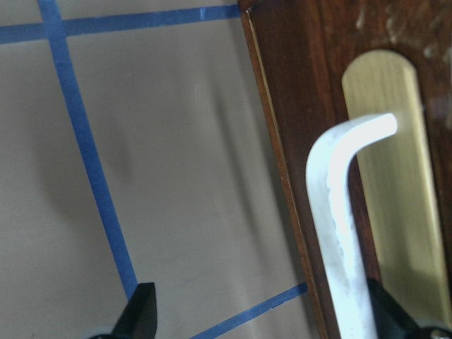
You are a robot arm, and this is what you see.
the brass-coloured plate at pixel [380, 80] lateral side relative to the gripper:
Right.
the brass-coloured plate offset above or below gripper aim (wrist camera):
0.098 metres up.
